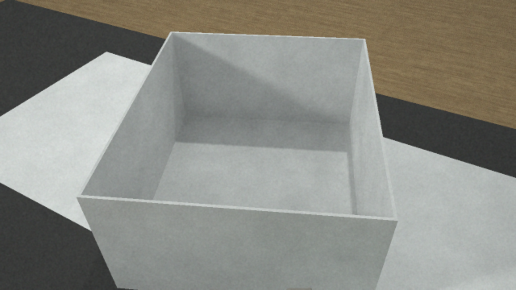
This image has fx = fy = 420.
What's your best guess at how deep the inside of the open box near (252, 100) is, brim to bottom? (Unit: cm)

11.4 centimetres.

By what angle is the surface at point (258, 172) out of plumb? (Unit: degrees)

90 deg.

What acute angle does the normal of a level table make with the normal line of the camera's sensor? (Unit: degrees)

49 deg.

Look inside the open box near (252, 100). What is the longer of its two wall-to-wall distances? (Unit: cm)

23.8 centimetres.

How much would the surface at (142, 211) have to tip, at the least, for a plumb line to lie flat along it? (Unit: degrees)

0 deg.

